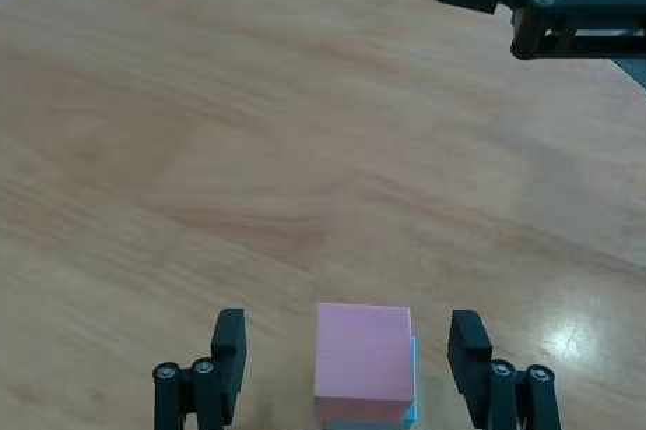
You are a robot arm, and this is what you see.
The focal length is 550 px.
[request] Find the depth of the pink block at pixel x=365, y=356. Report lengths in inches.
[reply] It's about 6.3 in away.
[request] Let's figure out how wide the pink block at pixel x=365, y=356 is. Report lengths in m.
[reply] 0.028 m, roughly.
